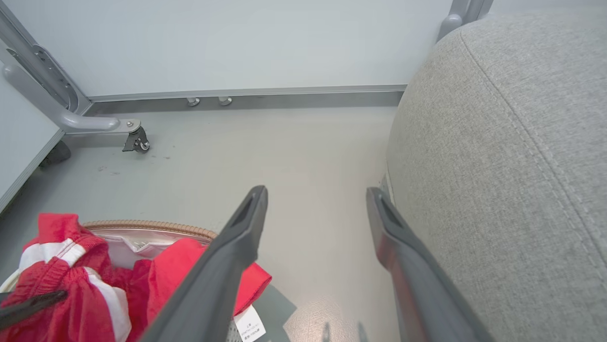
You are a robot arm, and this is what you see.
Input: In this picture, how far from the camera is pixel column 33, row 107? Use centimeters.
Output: about 55.2 cm
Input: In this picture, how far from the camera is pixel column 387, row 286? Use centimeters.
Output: about 41.0 cm
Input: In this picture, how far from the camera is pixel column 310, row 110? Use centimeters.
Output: about 69.9 cm
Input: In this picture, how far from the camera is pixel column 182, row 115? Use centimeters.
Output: about 74.0 cm
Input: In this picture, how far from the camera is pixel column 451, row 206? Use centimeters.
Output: about 20.4 cm
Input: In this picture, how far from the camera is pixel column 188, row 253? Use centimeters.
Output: about 27.8 cm
